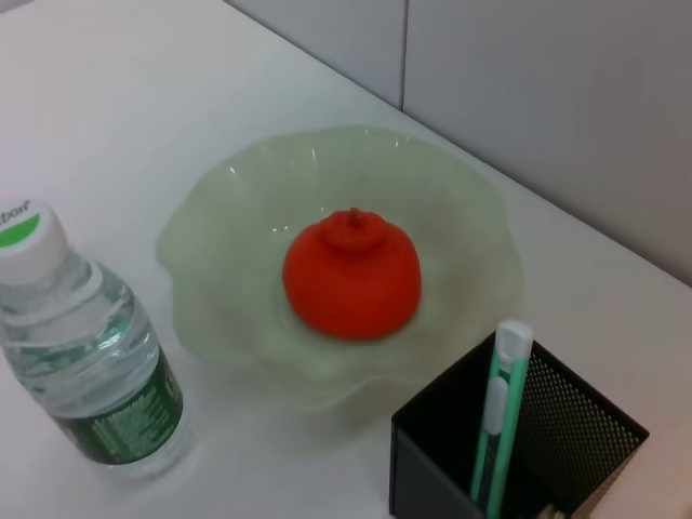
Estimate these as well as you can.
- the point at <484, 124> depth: 0.503m
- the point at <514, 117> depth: 0.477m
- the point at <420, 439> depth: 0.295m
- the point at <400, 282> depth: 0.395m
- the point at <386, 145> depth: 0.462m
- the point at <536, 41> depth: 0.425m
